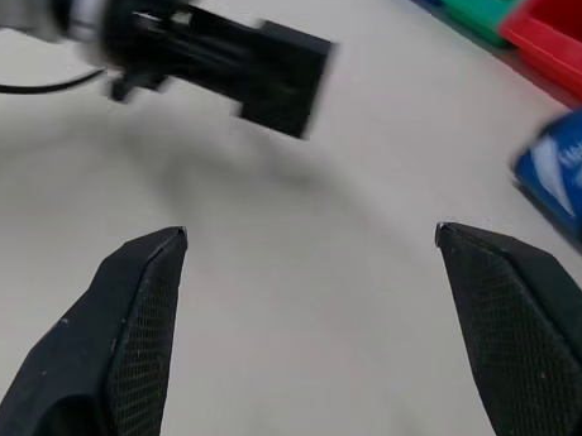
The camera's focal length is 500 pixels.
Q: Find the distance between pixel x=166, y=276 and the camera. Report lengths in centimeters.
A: About 8.6 cm from the camera.
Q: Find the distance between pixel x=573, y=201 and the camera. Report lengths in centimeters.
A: About 31.5 cm from the camera.
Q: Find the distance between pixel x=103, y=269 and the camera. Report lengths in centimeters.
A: About 7.6 cm from the camera.
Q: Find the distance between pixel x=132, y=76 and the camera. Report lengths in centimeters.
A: About 26.2 cm from the camera.
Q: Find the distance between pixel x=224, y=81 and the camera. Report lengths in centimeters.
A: About 26.7 cm from the camera.
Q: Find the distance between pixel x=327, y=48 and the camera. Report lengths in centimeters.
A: About 26.1 cm from the camera.
